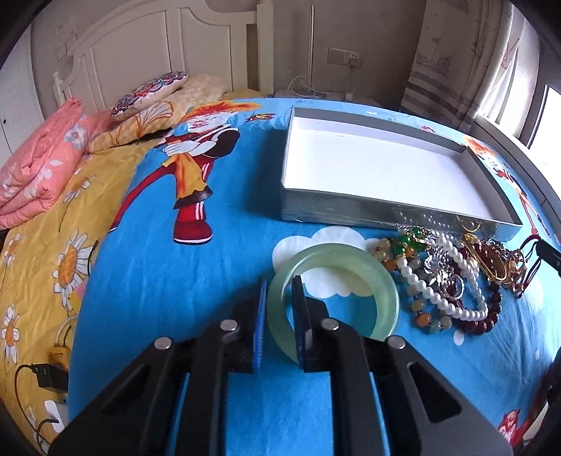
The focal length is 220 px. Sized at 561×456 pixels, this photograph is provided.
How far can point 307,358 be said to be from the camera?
62mm

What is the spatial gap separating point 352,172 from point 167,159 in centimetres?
21.2

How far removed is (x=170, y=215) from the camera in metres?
0.171

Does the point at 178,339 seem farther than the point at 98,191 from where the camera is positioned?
No

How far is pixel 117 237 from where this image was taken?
15.6 centimetres

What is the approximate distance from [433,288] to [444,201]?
0.125 meters

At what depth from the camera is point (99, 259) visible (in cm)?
14.1

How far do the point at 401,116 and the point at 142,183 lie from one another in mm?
465

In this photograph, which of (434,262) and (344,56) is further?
(344,56)

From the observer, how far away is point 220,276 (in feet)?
0.452

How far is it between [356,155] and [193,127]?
0.235 m

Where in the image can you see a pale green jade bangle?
(351, 258)

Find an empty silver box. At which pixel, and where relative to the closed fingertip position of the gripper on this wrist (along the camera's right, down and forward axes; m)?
(351, 210), offset (0.051, -0.049, 0.018)

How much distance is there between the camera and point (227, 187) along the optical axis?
19.2 centimetres

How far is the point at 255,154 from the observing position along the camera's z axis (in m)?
0.227

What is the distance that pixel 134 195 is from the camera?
189 millimetres

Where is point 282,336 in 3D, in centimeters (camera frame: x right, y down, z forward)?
(0.1, 5.5, 10.3)

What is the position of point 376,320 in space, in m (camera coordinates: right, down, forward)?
(0.060, 0.055, 0.117)

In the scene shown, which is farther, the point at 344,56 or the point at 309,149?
the point at 344,56
